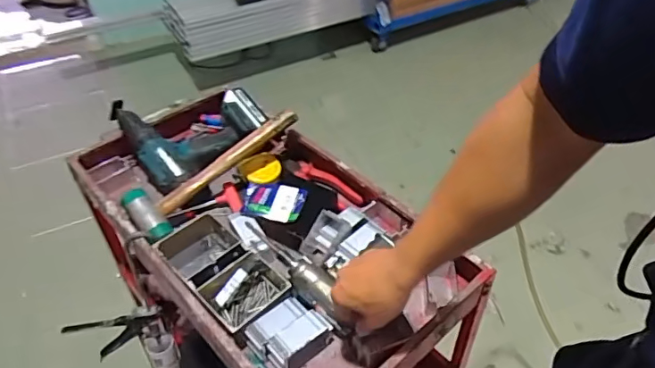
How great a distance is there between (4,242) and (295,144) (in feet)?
3.96

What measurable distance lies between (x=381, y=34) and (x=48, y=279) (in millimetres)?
1730

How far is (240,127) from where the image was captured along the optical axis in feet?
3.08

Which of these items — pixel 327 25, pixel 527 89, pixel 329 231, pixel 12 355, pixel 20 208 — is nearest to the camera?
pixel 527 89

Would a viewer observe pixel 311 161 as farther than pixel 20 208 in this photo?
No

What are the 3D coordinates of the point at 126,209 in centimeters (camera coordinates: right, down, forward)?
(-32.5, 4.1, 81.0)

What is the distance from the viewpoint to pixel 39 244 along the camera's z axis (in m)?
1.63

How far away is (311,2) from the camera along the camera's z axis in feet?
7.05

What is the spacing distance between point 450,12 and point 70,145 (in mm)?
1927

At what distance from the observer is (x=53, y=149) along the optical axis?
2.12 metres

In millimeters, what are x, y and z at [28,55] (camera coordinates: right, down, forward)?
(-1357, -580, 2275)

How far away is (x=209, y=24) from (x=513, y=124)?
1.82 metres

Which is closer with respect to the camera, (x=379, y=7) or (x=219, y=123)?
(x=219, y=123)

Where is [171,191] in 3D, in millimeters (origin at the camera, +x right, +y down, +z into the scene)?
(-257, 13, 830)

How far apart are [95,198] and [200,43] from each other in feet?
4.44

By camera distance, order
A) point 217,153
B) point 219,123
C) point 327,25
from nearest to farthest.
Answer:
point 217,153 < point 219,123 < point 327,25

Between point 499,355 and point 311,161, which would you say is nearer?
point 311,161

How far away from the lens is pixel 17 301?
4.965 ft

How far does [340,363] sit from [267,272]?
0.551ft

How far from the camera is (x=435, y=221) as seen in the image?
0.47m

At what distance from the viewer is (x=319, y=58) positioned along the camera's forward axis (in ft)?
8.07

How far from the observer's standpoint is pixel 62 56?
2314 millimetres

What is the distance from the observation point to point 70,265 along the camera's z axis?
162.5 cm
